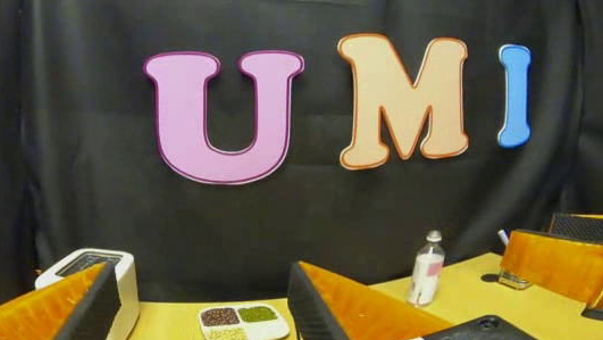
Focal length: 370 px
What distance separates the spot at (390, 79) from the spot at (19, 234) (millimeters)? approx. 867 millimeters
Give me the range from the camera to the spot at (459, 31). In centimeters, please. approx. 75.1 centimeters
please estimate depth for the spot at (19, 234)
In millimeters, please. approx. 588 millimeters
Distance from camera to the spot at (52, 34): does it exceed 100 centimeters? no
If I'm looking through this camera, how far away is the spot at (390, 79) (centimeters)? approx. 72.5 centimeters
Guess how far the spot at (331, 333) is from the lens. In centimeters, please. approx. 10.1 centimeters
